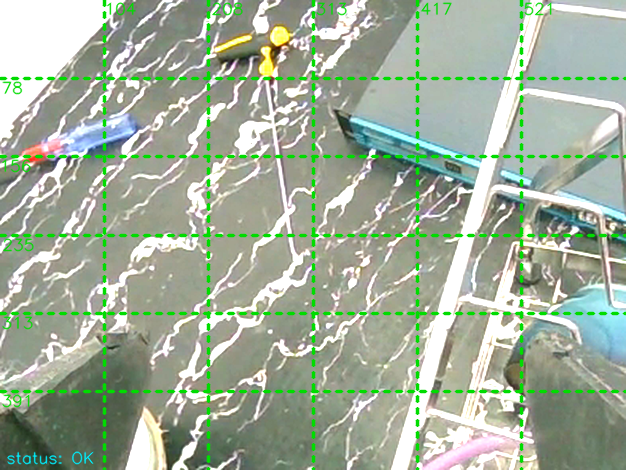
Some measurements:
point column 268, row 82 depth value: 719 millimetres.
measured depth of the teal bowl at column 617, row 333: 378 millimetres.
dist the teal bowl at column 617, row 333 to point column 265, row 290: 320 millimetres.
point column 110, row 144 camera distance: 737 millimetres.
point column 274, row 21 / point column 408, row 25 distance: 171 millimetres.
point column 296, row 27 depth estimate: 741 millimetres.
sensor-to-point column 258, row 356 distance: 591 millimetres.
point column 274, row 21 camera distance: 754 millimetres.
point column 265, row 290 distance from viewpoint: 616 millimetres.
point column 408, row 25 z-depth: 648 millimetres.
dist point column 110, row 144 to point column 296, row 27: 229 millimetres.
